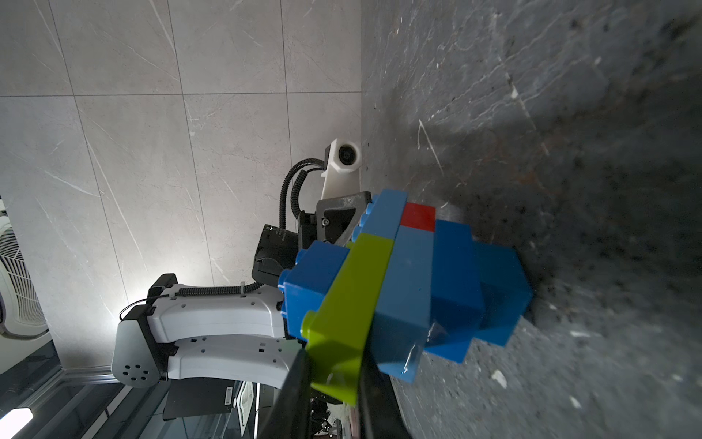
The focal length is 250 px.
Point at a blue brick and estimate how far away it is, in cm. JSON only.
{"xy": [400, 321], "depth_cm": 8.2}
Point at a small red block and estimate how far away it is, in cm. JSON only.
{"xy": [418, 214], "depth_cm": 14.1}
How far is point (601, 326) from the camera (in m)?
0.086
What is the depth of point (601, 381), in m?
0.087
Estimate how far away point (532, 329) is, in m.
0.115
